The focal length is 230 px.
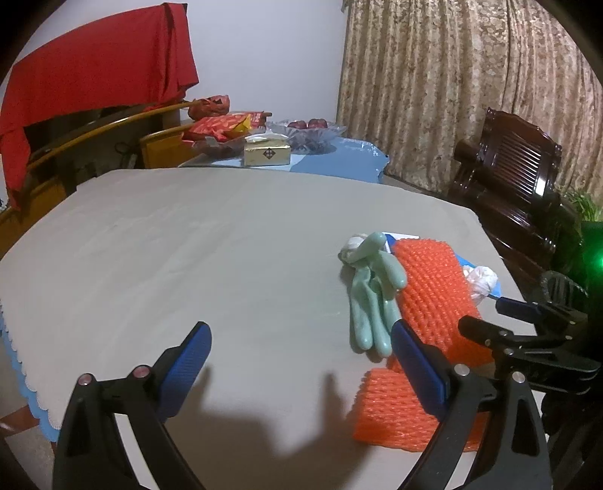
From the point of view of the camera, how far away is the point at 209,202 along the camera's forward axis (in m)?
0.40

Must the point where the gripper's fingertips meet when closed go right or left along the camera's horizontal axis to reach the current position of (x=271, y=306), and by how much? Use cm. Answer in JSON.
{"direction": "left", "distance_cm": 3.0}

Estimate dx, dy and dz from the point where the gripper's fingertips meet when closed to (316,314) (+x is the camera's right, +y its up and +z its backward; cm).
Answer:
(1.4, -2.2, -9.0)

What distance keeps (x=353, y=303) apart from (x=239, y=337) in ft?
0.38

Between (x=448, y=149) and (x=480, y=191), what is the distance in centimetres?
75.7

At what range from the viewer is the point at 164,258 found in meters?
0.27

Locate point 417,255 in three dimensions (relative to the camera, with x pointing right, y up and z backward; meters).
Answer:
(0.117, 0.001, -0.214)

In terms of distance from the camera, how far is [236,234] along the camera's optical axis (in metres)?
0.32

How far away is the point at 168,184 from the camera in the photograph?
471 millimetres

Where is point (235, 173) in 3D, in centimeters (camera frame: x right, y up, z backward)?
(-15.8, 19.8, -51.4)

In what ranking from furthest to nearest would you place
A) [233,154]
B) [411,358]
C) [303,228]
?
[233,154]
[303,228]
[411,358]

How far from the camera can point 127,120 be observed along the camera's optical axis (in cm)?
69.4

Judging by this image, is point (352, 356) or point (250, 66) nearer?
point (352, 356)

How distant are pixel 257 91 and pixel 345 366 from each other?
1988mm

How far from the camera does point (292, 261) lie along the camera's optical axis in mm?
279

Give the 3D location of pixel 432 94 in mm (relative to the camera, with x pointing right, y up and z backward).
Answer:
(1166, 1442, -1421)

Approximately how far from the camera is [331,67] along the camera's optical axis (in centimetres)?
178.5

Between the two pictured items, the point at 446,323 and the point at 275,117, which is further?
the point at 275,117

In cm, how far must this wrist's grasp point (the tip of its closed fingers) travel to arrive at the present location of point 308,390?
7.7

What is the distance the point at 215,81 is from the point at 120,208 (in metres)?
1.44

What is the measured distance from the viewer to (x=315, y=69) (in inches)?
67.03

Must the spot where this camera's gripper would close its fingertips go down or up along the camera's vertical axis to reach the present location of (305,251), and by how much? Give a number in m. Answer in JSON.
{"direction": "up", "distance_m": 0.041}

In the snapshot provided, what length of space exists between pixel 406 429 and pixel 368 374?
0.06 m

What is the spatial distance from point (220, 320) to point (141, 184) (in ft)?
1.71

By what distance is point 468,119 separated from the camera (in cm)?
128.5

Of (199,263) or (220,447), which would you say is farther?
(199,263)

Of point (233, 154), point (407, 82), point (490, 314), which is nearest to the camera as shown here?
point (490, 314)
